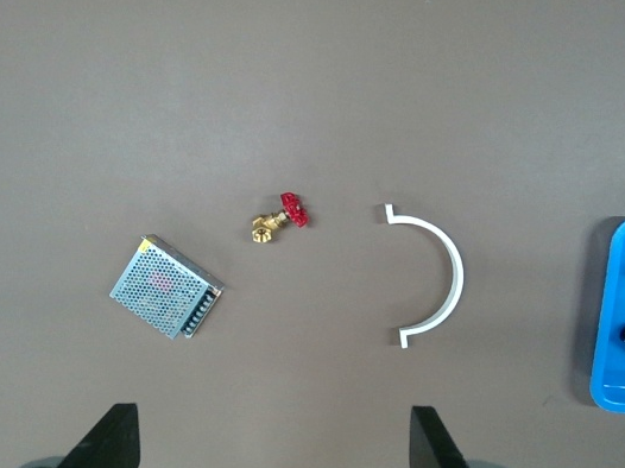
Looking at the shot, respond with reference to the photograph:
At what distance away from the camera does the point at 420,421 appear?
0.454 ft

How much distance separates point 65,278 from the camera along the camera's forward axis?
675mm

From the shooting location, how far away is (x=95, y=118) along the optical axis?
651 millimetres

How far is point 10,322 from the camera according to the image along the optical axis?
68.7 cm

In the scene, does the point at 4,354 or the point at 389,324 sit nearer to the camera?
the point at 389,324

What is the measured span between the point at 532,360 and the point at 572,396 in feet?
0.252

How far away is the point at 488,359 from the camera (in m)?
0.644

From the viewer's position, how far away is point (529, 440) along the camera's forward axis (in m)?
0.651

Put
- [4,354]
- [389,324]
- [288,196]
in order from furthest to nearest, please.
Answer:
[4,354] > [389,324] > [288,196]

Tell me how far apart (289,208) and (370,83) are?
0.200 metres

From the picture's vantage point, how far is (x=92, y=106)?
650mm

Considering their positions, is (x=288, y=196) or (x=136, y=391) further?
(x=136, y=391)

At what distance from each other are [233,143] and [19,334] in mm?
444

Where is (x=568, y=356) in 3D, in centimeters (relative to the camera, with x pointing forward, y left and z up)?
(63.7, -35.7, -17.2)

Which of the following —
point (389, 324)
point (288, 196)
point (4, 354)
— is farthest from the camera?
point (4, 354)

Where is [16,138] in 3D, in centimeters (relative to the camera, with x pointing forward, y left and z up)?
(66.1, 43.0, 13.9)

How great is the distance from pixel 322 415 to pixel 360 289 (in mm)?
198

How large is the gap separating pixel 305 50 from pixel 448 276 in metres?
0.361

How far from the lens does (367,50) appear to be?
62.0cm

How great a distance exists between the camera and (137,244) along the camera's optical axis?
2.176ft

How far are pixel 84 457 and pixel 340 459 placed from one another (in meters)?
0.633

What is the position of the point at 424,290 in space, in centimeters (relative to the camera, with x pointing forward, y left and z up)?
(64.1, -15.6, -7.9)

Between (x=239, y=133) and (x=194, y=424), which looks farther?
(x=194, y=424)
